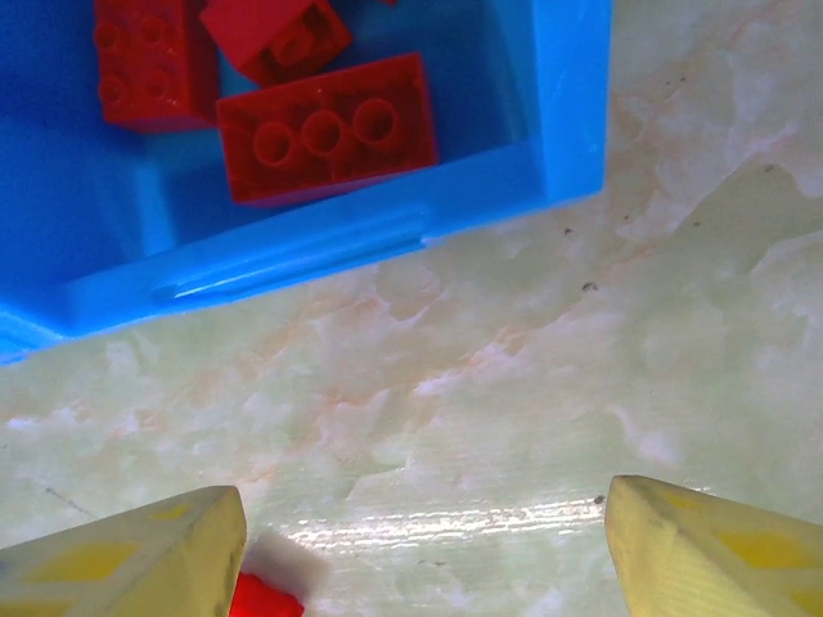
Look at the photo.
Gust hitting the blue tray seen at column 124, row 230 on its centre-facing side: would it move left or right in the photo? left
To back away from the blue tray seen at column 124, row 230, should the gripper move toward the left or right side of the image? right
